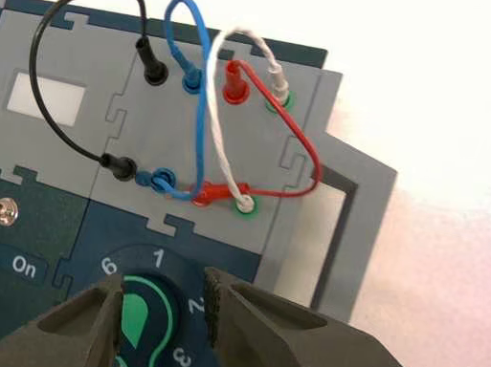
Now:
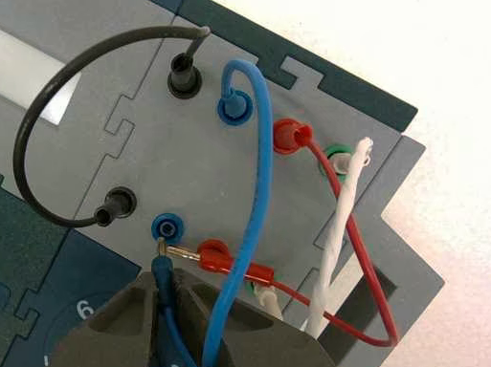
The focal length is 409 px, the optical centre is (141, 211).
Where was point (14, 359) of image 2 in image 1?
hidden
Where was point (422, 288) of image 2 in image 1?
[379, 179]
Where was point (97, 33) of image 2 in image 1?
[92, 59]
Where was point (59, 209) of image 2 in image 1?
[80, 187]
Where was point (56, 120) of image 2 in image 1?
[71, 123]
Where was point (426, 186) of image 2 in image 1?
[395, 144]
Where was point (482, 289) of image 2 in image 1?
[485, 223]
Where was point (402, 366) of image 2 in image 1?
[438, 319]
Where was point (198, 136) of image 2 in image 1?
[173, 107]
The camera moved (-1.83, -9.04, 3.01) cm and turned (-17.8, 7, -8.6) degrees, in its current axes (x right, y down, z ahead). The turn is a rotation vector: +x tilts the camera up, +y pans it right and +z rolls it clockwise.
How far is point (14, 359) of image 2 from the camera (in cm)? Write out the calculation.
Same point in image 1: hidden, so can't triangulate
Depth ≈ 20.1 cm
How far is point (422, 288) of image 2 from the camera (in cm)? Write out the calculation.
Same point in image 1: (379, 179)
Lens distortion: small
Without the rotation = (379, 179) rotated by (17.8, -7, 8.6) degrees = (340, 84)
Disparity in y = 84 - 288 = -204 px
Pixels from centre = 84 - 211 = -127 px
Depth = (focal length · move down - pixels from centre · move ahead) / disparity = (409 · (-9.04) - (-127) · 3.01) / (-204) = (-3697.36 - (-382.27)) / (-204) = -3315.09 / (-204) = 16.3 cm
